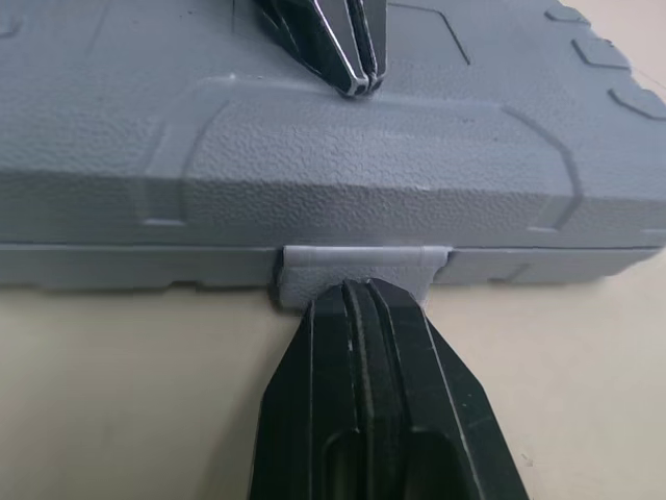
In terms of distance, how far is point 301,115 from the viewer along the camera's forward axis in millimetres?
82

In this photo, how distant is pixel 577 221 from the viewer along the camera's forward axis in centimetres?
9.7

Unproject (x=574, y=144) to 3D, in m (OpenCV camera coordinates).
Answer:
(0.055, -0.025, 0.094)

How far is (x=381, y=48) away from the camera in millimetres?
88

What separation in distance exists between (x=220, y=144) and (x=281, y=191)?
14 millimetres

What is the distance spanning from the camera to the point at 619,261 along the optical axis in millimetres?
109

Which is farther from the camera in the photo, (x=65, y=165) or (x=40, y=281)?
(x=40, y=281)

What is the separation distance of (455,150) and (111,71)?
69mm

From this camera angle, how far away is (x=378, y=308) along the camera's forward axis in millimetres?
78

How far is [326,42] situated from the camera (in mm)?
84

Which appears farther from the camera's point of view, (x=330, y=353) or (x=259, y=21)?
(x=259, y=21)

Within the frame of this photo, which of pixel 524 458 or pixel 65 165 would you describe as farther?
pixel 524 458

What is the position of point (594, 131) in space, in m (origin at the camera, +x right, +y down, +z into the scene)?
(0.064, -0.029, 0.100)

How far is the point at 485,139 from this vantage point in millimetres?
89

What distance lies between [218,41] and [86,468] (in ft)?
0.301

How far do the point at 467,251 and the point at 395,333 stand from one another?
0.113 feet

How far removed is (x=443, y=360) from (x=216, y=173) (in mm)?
49

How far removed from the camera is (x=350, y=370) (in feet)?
0.208

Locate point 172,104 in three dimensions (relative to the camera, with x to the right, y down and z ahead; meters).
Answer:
(-0.030, -0.027, 0.076)

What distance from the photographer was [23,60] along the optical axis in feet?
0.245

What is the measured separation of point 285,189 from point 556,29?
0.126 m
